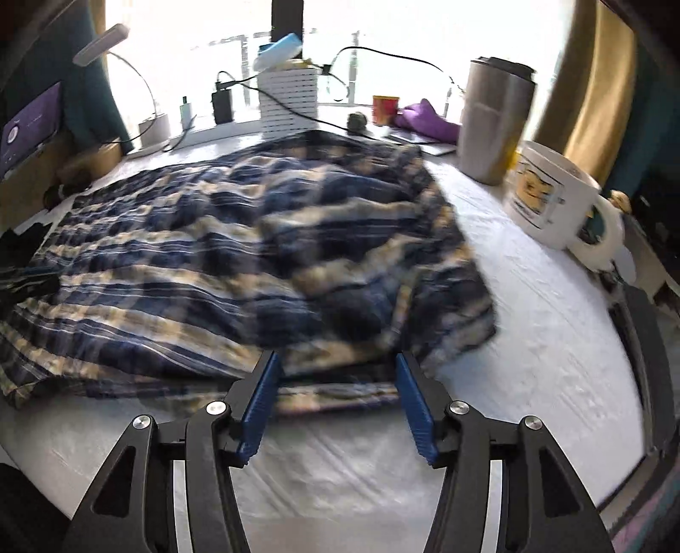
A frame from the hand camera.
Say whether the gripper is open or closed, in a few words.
The gripper is open.
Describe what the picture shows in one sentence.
A gripper with blue-padded fingers reaches toward a dark blue and tan plaid cloth spread on a white-covered table, with a mug, a tumbler and other items near a bright window.
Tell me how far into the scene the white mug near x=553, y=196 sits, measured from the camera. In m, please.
0.157
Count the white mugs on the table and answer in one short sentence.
There is one white mug.
